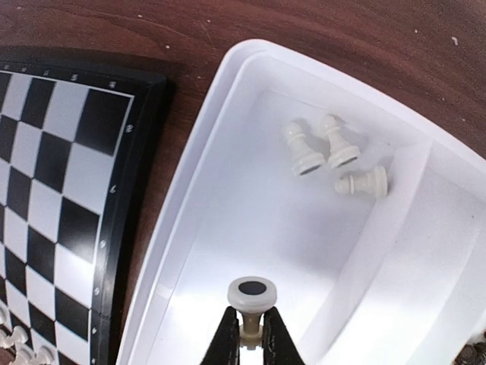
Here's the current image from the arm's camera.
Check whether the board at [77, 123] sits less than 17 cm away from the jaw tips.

Yes

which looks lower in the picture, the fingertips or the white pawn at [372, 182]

The fingertips

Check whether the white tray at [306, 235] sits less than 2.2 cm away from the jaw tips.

No

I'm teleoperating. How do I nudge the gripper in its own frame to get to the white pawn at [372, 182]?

5.7 cm to the right, 4.1 cm up and 3.9 cm forward

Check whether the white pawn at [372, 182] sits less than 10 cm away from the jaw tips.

Yes

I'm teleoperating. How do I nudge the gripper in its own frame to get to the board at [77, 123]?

9.7 cm to the left, 6.8 cm up and 6.1 cm forward

